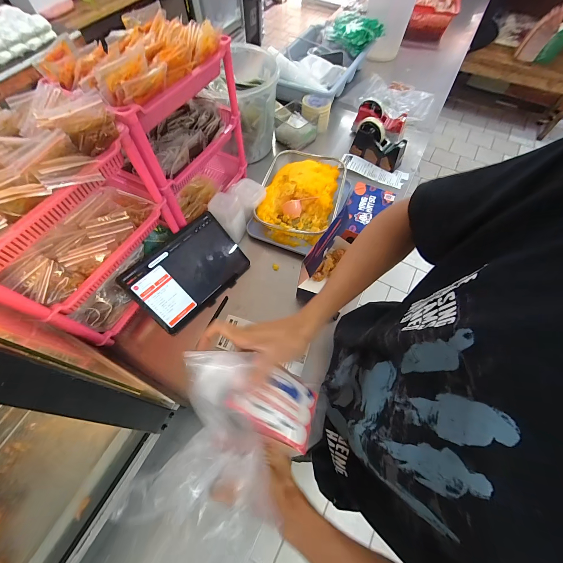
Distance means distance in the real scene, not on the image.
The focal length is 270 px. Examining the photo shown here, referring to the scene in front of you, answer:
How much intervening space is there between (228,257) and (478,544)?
0.596 meters

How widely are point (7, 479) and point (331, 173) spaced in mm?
880

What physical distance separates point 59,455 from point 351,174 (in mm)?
891

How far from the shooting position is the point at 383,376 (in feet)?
1.151

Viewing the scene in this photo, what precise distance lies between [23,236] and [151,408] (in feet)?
0.936

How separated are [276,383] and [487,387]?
19.6 cm

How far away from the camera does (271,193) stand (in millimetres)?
726

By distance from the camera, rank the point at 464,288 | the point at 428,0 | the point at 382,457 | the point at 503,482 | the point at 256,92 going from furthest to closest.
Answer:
the point at 428,0 → the point at 256,92 → the point at 382,457 → the point at 464,288 → the point at 503,482

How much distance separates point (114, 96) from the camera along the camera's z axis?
394mm

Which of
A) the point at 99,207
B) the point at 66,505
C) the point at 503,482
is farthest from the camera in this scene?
the point at 99,207

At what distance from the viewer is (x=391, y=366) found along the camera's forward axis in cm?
34.6

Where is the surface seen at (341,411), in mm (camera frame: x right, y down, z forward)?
(85, 184, 378)

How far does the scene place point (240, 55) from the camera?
812mm

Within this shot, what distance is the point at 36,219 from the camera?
0.353m

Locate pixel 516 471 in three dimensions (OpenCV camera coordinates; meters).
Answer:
(0.162, 0.131, 0.185)

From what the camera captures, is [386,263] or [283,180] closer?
[386,263]

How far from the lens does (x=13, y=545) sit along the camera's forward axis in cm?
32.3

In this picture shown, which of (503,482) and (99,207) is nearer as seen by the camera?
(503,482)

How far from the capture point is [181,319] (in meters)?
0.599

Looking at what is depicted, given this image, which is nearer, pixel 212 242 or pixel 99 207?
pixel 99 207

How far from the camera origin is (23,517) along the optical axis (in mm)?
341

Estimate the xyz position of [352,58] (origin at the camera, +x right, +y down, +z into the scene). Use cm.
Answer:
(28.6, -90.1, 107.6)

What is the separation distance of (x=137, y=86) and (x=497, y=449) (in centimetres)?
59.4
